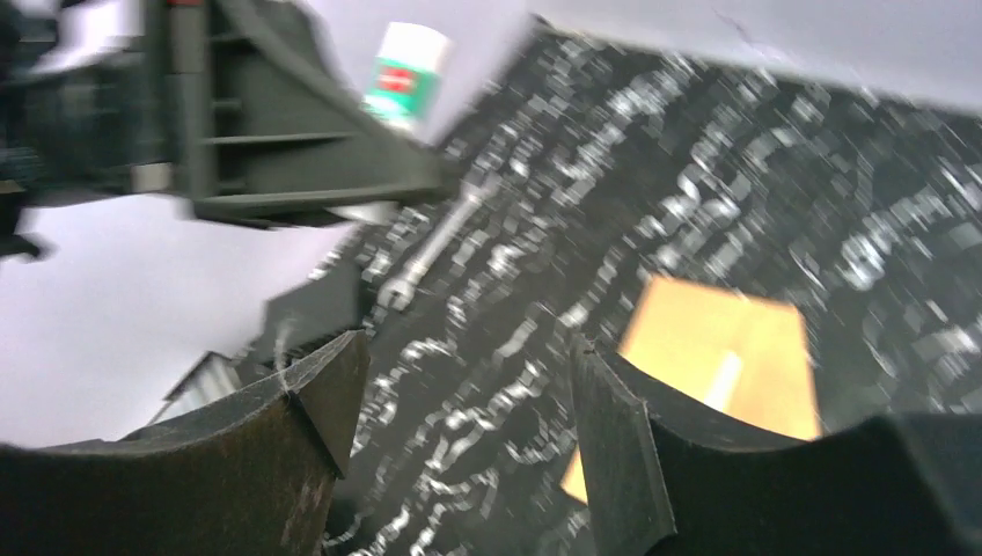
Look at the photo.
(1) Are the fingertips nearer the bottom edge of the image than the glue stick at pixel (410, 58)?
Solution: Yes.
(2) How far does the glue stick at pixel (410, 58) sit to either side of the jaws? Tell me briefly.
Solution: 2.1 cm to the left or so.
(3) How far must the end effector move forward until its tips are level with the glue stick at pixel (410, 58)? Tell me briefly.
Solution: Approximately 9.8 cm.
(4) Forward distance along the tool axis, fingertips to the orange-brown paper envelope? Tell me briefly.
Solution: Approx. 15.8 cm.
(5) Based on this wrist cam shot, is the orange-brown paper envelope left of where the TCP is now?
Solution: no
